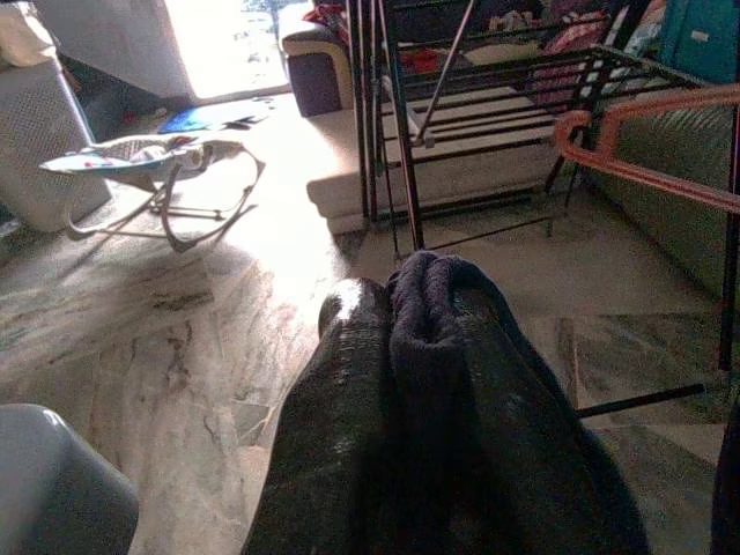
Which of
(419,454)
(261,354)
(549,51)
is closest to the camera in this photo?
(419,454)

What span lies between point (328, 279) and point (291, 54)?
2.697 feet

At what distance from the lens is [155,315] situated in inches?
45.23

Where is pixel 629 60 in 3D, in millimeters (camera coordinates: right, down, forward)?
(481, -410, 879)

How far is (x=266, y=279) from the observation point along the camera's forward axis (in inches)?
48.18

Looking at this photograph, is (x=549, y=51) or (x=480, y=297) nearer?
(x=480, y=297)

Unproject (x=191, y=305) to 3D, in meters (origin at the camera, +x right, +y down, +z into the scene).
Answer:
(-0.457, 0.070, 1.165)

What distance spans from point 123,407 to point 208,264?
0.468 m

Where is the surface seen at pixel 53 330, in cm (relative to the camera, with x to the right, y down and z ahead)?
(-78.7, 12.8, 113.9)

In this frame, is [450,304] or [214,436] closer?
[450,304]

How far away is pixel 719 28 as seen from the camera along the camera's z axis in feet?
2.980

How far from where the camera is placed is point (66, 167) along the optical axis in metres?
1.158

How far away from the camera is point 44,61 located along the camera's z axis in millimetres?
1391

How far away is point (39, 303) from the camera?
1.225 m

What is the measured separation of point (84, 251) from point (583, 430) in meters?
1.607

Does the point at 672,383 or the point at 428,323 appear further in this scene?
the point at 672,383

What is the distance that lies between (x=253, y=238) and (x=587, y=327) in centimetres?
92.2

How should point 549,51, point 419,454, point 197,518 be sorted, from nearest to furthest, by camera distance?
point 419,454 → point 197,518 → point 549,51

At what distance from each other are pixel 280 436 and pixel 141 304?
1266 millimetres

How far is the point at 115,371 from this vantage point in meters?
1.018

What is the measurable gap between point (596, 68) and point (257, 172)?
3.487ft

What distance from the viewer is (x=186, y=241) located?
132.9 centimetres

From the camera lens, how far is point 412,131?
2.352 ft
